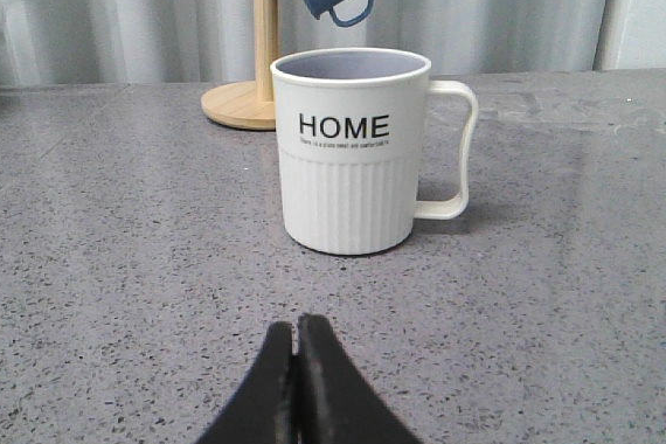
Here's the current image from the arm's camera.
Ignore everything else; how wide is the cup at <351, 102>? 10.0 centimetres
